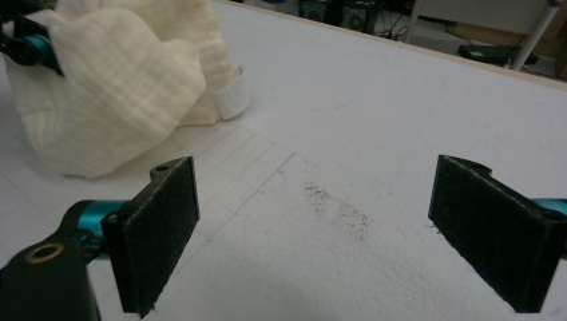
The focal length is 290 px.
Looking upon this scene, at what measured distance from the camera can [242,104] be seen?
26.2cm

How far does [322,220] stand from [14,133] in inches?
10.36

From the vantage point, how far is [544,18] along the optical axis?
138.8cm

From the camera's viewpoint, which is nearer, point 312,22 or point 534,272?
point 534,272

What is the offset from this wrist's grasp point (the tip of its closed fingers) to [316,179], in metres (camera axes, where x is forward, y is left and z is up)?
(0.098, -0.015, -0.008)

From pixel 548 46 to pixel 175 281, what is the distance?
2.713 meters

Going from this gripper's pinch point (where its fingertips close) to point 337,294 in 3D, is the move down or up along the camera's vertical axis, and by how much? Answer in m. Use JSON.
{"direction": "down", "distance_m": 0.064}

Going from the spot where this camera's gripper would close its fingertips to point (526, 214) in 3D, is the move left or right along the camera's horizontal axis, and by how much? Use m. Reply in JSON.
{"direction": "right", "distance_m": 0.044}

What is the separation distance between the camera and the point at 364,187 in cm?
20.6

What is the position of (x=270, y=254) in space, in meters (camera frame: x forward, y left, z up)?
(0.167, 0.007, -0.054)

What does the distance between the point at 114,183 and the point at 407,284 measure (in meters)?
0.198

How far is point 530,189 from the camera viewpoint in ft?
0.686

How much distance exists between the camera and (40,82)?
0.188 meters

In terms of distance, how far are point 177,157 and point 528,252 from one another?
0.695ft

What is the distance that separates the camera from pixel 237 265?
0.162 meters

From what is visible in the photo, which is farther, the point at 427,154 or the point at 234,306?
the point at 427,154

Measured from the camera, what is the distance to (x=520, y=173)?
22.1 cm

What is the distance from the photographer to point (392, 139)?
0.246m

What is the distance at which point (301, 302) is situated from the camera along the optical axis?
14.9 cm

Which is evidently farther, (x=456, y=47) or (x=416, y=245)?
(x=456, y=47)

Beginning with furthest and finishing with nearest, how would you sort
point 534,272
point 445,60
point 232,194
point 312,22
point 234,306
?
point 312,22, point 445,60, point 232,194, point 234,306, point 534,272

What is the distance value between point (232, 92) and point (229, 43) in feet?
0.566

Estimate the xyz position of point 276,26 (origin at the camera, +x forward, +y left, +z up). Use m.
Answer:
(0.436, 0.011, 0.202)

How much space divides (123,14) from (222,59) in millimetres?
76

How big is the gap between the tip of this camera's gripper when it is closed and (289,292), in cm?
7.4

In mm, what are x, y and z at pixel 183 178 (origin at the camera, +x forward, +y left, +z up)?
(92, 31, -6)

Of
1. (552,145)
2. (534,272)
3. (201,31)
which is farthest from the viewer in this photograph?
(552,145)
